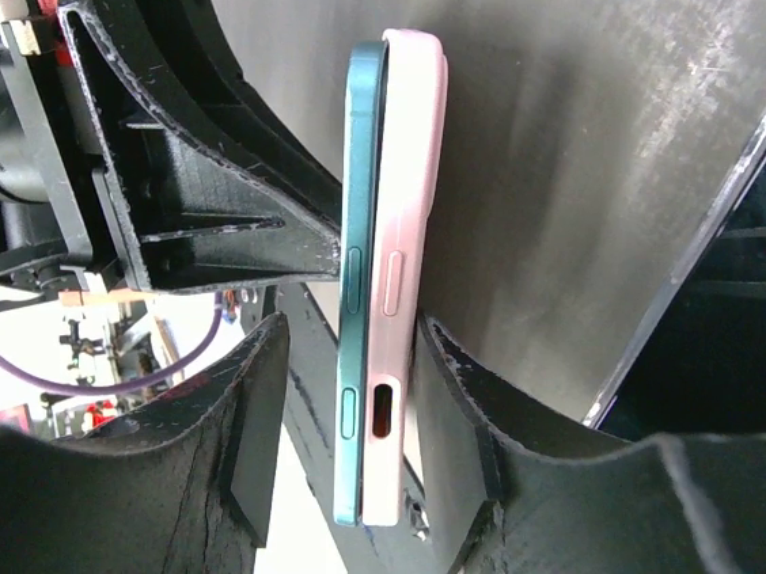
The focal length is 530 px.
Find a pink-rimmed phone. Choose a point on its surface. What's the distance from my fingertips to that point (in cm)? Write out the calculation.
Where the fingertips would meet: pixel (350, 325), depth ≈ 14.9 cm
Pink-rimmed phone: pixel (413, 118), depth ≈ 11.9 cm
Forward = object depth - fingertip depth = 11.9 - 14.9 = -3.0 cm
Right of the fingertips ≈ 1.5 cm
Down from the fingertips ≈ -5.0 cm
Total distance = sqrt(forward^2 + right^2 + down^2) = sqrt((-3.0)^2 + 1.5^2 + (-5.0)^2) = 6.0 cm
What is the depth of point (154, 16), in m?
0.180
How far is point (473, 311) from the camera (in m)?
0.174
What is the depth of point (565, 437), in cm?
6.9
